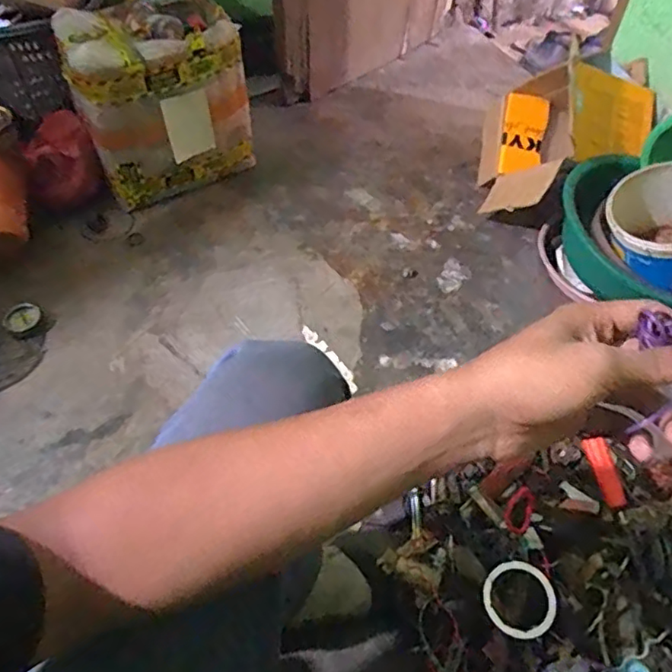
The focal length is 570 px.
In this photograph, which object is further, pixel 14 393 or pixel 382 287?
pixel 382 287

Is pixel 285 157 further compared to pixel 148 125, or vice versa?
pixel 285 157

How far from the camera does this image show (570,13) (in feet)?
6.54

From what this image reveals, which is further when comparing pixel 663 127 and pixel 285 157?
pixel 285 157

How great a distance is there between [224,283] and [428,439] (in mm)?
846

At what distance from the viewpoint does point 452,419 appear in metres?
0.31

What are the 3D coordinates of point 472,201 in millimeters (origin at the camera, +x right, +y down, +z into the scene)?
(306, -302, 1253)

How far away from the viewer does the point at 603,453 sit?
785 millimetres

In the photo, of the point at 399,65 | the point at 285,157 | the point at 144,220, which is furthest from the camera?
the point at 399,65

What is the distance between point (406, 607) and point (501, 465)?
0.728 ft

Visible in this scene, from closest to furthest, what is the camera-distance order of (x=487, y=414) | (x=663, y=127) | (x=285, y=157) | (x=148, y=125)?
(x=487, y=414), (x=663, y=127), (x=148, y=125), (x=285, y=157)

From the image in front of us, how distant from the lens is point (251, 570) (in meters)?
0.33

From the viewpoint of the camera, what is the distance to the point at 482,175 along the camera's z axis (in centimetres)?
124.8

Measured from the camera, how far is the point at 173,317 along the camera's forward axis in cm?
104.7

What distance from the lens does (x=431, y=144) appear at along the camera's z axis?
4.422 ft

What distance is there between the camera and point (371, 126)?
4.578 feet

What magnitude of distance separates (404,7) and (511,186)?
0.76 m

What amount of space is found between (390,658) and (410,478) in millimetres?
516

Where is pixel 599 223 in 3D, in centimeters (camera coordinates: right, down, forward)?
(45.3, -19.5, 96.8)

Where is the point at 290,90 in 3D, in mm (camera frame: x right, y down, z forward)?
(-122, -659, 1476)

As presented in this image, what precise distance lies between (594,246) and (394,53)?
0.94m

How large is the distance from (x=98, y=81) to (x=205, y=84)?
21.2 centimetres

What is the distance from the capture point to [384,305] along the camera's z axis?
1090 mm
